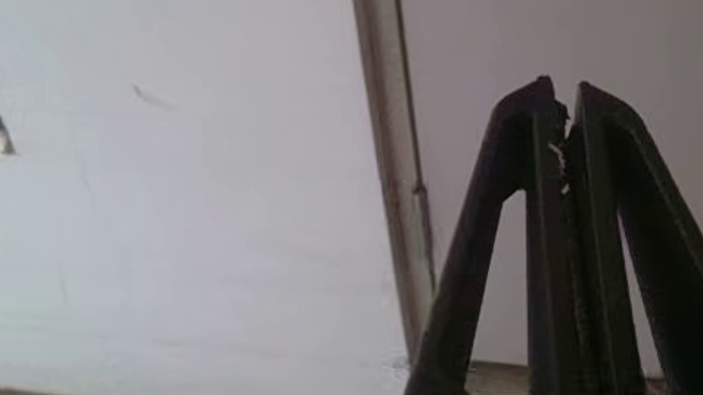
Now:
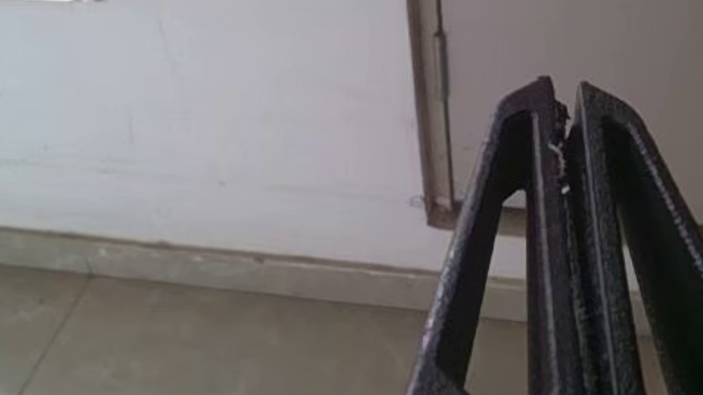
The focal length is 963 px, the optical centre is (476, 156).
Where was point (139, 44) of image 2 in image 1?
[62, 201]
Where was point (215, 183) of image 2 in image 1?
[166, 342]
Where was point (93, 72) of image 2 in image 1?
[12, 229]
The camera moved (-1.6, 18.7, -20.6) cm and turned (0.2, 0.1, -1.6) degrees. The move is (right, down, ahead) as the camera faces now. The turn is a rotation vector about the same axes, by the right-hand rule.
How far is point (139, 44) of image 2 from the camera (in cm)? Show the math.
In image 1: (62, 201)
Lens distortion: small
With the camera's turn undone = (62, 201) rotated by (-0.2, -0.1, 1.6) degrees = (59, 193)
Disparity in y = 193 − 44 = 149 px
Pixels from centre = 193 − 156 = 37 px
Depth = (focal length × move down − pixels from centre × move ahead) / disparity = (963 × 18.7 − 37 × (-20.6)) / 149 = (18008.1 − (-762.2)) / 149 = 18770.3 / 149 = 126.0 cm
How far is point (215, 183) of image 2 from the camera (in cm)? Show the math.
In image 1: (166, 342)
Lens distortion: small
With the camera's turn undone = (166, 342) rotated by (-0.2, -0.1, 1.6) degrees = (159, 337)
Disparity in y = 337 − 183 = 154 px
Pixels from centre = 337 − 156 = 181 px
Depth = (focal length × move down − pixels from centre × move ahead) / disparity = (963 × 18.7 − 181 × (-20.6)) / 154 = (18008.1 − (-3728.6)) / 154 = 21736.7 / 154 = 141.1 cm
